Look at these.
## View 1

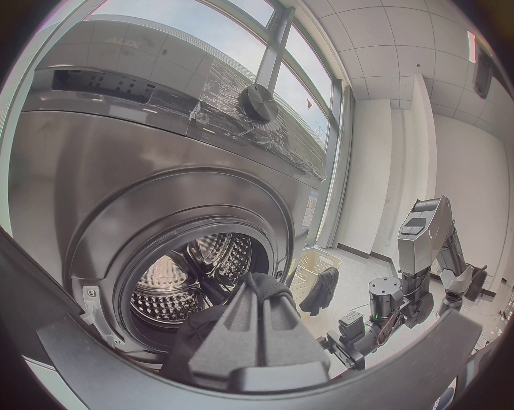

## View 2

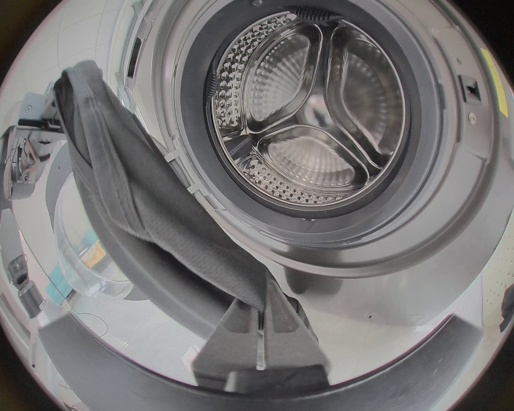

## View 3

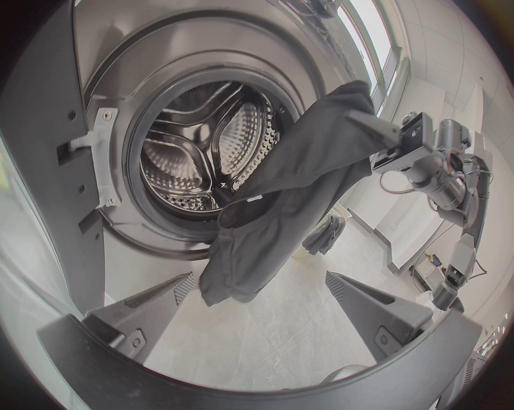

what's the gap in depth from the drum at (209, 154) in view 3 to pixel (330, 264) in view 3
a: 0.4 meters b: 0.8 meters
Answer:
a
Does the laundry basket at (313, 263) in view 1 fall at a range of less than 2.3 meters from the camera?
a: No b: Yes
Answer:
b
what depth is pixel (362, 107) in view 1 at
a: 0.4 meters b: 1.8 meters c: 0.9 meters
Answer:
b
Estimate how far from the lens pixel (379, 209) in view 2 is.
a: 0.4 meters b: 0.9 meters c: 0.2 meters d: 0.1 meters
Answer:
d
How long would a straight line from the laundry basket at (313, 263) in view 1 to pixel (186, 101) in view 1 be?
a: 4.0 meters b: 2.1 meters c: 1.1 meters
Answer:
c
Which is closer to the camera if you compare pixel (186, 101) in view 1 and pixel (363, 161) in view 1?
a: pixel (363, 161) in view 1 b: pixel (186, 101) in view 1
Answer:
b
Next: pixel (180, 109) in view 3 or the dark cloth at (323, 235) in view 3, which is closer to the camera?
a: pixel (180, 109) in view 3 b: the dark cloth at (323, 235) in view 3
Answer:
a
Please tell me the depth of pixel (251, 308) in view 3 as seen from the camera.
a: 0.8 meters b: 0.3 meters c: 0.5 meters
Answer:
c
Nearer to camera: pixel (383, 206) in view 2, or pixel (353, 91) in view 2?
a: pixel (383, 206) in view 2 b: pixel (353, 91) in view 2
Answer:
a
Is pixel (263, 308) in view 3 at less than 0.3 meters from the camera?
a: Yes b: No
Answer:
b
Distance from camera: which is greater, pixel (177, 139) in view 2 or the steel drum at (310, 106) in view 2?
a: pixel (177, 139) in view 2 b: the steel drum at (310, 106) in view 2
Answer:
b
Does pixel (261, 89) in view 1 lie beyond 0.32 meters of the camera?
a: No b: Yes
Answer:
a
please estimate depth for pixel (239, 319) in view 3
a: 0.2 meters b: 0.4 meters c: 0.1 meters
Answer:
b
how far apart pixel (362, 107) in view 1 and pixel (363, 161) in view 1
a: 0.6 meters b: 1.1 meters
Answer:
b
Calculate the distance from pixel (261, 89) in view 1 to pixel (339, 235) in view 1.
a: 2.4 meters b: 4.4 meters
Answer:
a
